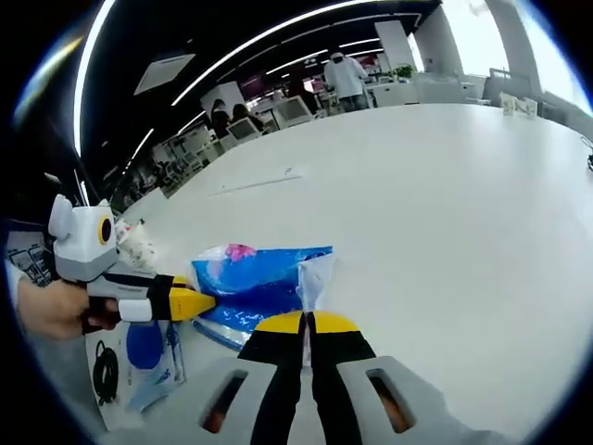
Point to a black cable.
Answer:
(105, 373)

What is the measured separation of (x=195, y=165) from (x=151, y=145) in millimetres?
1788

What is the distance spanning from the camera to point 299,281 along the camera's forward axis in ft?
0.418

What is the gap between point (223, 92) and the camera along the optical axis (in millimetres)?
4460

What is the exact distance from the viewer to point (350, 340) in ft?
0.240

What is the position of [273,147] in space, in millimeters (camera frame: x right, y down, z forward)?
(-105, -257, 610)

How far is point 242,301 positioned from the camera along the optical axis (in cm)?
14.9

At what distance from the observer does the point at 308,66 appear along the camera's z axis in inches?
95.57

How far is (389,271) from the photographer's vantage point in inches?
5.60

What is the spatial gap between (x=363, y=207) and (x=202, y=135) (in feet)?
19.817

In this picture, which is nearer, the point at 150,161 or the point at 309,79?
the point at 309,79

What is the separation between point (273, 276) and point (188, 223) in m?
0.334

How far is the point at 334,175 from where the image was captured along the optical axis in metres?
0.299

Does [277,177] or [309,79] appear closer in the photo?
[277,177]

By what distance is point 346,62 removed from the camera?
5.813 feet

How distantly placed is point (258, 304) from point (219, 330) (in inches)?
1.87

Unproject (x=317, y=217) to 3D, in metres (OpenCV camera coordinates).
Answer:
(0.014, -0.009, 0.231)

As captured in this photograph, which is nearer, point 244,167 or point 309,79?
point 244,167
